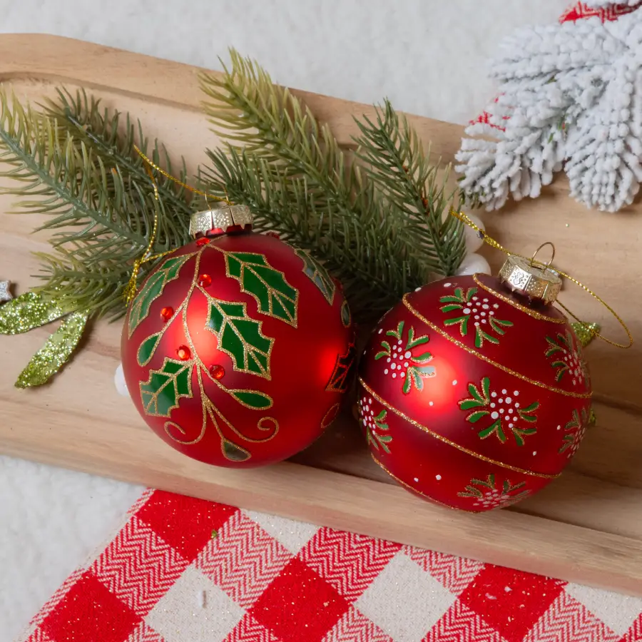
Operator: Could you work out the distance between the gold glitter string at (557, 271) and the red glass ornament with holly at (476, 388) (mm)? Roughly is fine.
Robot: About 54 millimetres
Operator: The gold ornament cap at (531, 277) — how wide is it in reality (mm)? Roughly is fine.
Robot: About 22 millimetres
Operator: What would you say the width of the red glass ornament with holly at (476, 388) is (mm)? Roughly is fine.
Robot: About 79 millimetres
